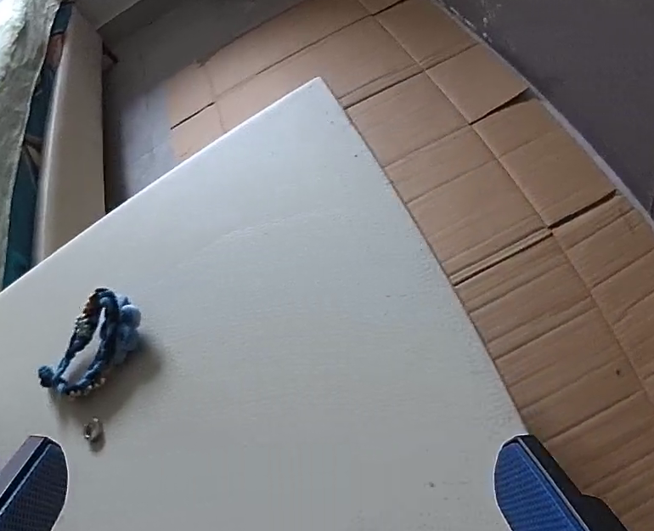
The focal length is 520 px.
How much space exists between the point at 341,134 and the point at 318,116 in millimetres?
26

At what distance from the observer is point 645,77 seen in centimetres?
48.8

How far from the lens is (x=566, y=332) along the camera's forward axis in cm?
60.6

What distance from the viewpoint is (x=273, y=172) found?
0.983 ft

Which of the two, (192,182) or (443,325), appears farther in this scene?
(192,182)

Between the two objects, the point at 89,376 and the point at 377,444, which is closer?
the point at 377,444

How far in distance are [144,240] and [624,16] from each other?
0.533m

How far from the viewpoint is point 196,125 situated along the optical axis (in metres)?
1.135

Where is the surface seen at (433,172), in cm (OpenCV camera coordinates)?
(16.9, -14.6, 81.0)

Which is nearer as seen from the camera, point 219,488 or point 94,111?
point 219,488

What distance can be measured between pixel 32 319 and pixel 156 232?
118 mm

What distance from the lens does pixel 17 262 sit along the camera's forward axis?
0.621m

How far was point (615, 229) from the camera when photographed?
64.3cm

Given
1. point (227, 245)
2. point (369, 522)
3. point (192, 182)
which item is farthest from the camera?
point (192, 182)

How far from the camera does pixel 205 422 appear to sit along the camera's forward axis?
0.236 m

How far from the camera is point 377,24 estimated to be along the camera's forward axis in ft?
3.518

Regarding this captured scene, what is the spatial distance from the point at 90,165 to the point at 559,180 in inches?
33.71

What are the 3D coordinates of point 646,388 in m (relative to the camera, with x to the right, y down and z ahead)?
(0.387, 0.140, 0.531)

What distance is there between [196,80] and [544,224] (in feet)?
3.064

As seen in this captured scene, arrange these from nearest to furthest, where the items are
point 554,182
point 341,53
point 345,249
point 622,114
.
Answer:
point 345,249 < point 622,114 < point 554,182 < point 341,53

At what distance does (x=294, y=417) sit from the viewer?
0.219 meters

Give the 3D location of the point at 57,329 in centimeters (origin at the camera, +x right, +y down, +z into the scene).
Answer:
(-17.9, 4.1, 31.4)

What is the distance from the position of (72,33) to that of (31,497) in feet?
4.815
